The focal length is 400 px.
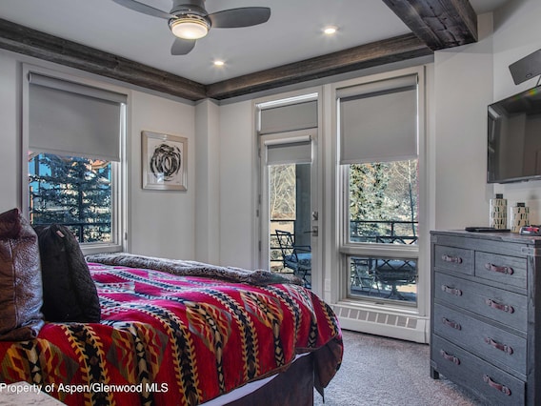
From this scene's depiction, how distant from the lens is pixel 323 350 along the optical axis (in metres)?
2.10

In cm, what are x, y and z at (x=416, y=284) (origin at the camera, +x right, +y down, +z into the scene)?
(134, 74, 363)

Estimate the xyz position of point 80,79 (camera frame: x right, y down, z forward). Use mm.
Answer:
(-1763, -1144, 3651)

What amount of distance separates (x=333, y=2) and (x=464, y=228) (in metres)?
1.90

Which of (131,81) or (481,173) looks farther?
(131,81)

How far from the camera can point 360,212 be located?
3907 millimetres

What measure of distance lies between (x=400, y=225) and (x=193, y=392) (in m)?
2.79

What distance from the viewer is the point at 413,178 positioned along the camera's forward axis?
142 inches

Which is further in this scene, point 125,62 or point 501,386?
point 125,62

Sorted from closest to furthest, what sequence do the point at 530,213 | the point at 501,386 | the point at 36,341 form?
the point at 36,341, the point at 501,386, the point at 530,213

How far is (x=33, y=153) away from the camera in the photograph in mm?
3421

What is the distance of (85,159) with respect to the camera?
3.83m

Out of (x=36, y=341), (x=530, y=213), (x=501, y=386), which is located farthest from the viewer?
(x=530, y=213)

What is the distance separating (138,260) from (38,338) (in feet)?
4.52

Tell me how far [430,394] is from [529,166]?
1501 millimetres

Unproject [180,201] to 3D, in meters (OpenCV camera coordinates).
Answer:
(-1.05, -0.02, 4.60)

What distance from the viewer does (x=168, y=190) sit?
445cm

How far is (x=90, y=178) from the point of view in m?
3.88

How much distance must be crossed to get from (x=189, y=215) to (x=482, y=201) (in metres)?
3.09

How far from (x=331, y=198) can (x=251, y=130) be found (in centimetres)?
127

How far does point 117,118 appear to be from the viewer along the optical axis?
401 centimetres

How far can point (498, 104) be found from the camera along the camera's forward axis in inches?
103
